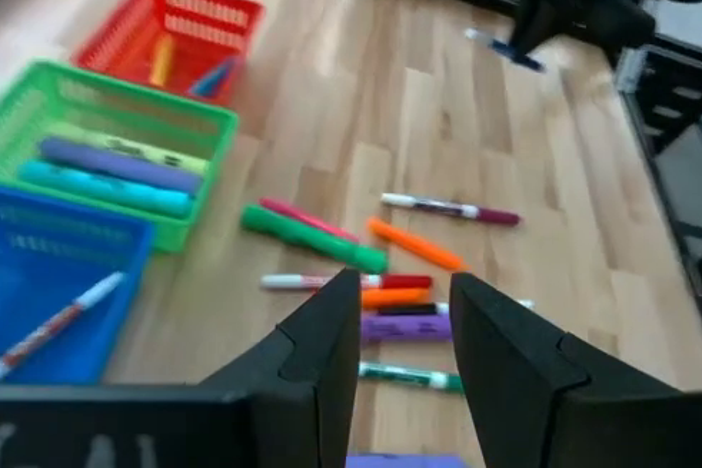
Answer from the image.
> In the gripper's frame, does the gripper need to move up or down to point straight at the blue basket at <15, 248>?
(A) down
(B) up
(A) down
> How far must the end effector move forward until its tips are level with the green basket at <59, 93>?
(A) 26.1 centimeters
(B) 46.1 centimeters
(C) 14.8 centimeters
(A) 26.1 centimeters
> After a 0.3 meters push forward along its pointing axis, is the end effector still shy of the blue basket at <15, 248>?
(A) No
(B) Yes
(A) No
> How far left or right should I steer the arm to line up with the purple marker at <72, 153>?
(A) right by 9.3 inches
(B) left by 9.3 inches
(B) left by 9.3 inches
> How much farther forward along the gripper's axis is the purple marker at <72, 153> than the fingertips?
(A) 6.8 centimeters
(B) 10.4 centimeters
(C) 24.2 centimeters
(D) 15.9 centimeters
(C) 24.2 centimeters
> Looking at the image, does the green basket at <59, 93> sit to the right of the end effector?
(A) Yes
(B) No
(B) No
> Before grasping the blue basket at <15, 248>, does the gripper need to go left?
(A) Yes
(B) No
(A) Yes
